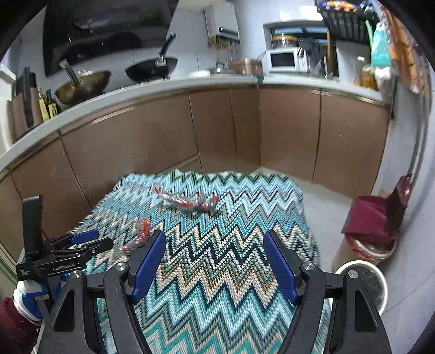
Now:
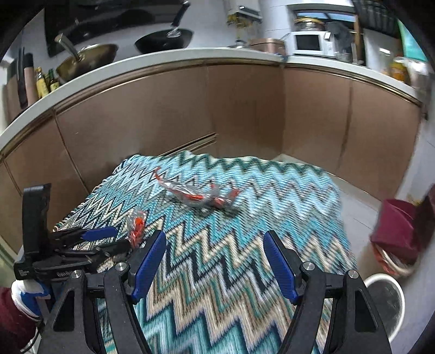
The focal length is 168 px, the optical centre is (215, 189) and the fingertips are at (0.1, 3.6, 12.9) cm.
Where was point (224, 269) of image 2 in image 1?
[212, 251]
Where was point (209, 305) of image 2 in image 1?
[204, 277]
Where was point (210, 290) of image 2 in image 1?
[203, 266]
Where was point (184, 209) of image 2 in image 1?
[178, 214]
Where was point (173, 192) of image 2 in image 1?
[169, 202]
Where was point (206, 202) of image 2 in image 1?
[195, 207]
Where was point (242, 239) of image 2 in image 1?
[224, 231]
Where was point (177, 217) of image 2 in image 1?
[174, 219]
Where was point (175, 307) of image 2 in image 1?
[179, 280]
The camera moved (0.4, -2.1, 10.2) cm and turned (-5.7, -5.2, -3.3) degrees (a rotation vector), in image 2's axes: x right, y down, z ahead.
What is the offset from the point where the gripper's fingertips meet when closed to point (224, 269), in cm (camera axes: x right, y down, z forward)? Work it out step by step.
Match in image 1: (212, 251)
Lens distortion: too large to triangulate
Estimated depth ≈ 20.6 cm
Right of the camera ≈ 1.3 cm
Down from the camera ≈ 10.7 cm
From the fingertips = (right, down, depth) − fingertips = (1.3, 10.7, 20.6) − (0.1, 3.6, 12.9) = (1.2, 7.1, 7.7) cm
Between the fingers? no
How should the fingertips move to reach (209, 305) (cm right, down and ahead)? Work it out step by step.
Match in image 1: (204, 277)
Lens distortion: too large to triangulate
Estimated depth ≈ 16.7 cm
Right of the camera ≈ -0.6 cm
Down from the camera ≈ 14.0 cm
From the fingertips = (right, down, depth) − fingertips = (-0.6, 14.0, 16.7) − (0.1, 3.6, 12.9) = (-0.7, 10.4, 3.8) cm
Between the fingers? no
